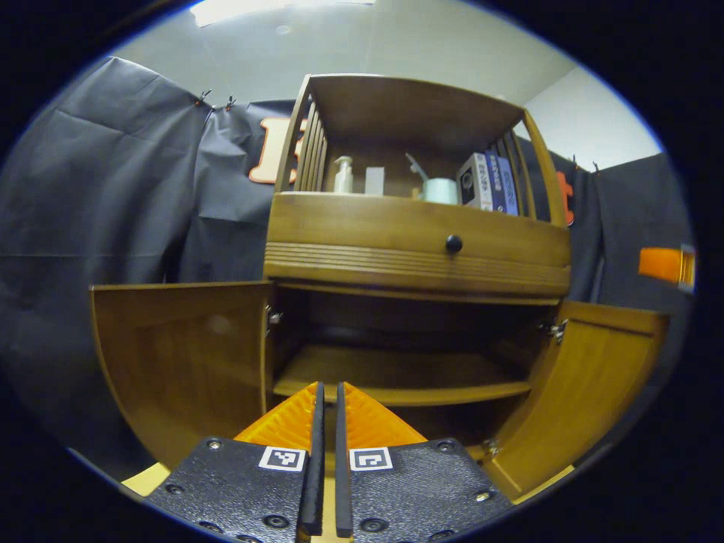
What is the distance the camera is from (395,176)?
0.72 meters

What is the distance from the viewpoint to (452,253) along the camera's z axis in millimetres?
330

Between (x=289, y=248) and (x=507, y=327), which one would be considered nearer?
(x=289, y=248)

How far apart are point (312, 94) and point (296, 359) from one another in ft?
2.62

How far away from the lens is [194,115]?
23.31 inches

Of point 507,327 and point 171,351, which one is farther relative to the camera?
point 507,327

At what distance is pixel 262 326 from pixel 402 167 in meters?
0.69

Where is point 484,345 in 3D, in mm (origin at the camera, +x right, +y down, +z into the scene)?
(348, 231, 585)

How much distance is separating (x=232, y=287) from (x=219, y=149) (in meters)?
0.83

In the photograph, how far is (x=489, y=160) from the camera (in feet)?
1.73

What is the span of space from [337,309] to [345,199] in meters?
0.41

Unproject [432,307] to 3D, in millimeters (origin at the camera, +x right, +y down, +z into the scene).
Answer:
(203, 115, 664)

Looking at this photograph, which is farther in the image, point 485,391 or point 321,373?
point 321,373

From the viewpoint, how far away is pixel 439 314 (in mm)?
666

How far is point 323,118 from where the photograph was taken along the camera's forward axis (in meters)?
0.61

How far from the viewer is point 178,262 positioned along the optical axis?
1.884 ft

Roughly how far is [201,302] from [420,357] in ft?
1.78

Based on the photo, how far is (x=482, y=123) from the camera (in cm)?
52.7

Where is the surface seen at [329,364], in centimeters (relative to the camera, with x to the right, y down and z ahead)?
(-7.1, 24.2, 51.0)

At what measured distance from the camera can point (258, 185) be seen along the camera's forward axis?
753mm

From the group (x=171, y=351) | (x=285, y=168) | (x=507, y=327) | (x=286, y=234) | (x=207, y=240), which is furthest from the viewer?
(x=207, y=240)

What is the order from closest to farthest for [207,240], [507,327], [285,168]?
[285,168], [507,327], [207,240]

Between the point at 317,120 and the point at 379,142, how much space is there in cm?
24.4
